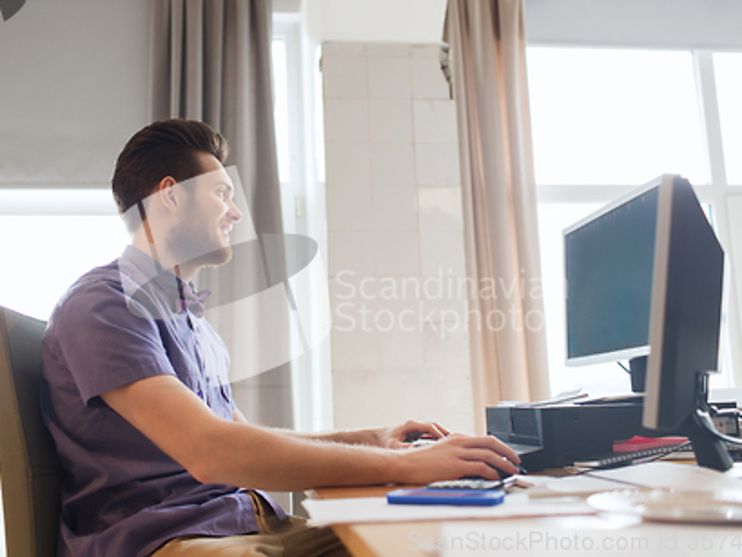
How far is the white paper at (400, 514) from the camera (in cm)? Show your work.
Edge pixels: (308, 512), (585, 503)
Real span ≈ 27.8 cm
Span in pixels = sqrt((585 - 308)^2 + (512 - 503)^2) = 277 px
Focal length ≈ 660 px
Depth = focal length * real span / span in pixels = 660 * 27.8 / 277 = 66.2 cm
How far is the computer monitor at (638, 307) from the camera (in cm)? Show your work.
Edge pixels: (688, 181), (699, 463)
Real span ≈ 37.8 cm
Span in pixels = sqrt((699 - 688)^2 + (463 - 181)^2) = 282 px
Depth = focal length * real span / span in pixels = 660 * 37.8 / 282 = 88.5 cm
